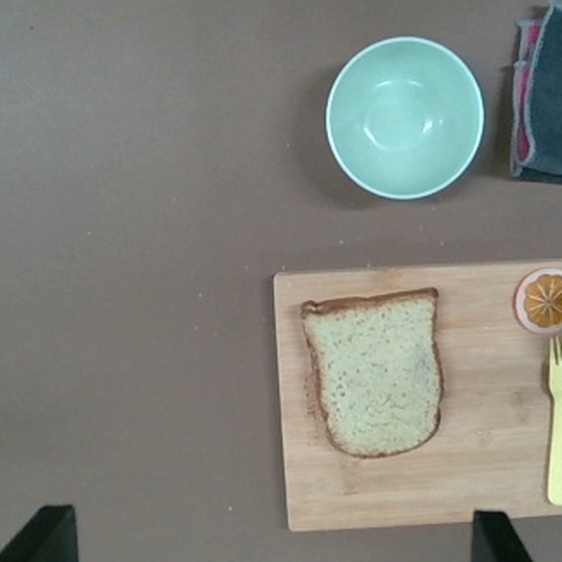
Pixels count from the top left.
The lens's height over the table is 57 centimetres.
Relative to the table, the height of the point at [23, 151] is 0 centimetres.
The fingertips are 42 centimetres off the table.
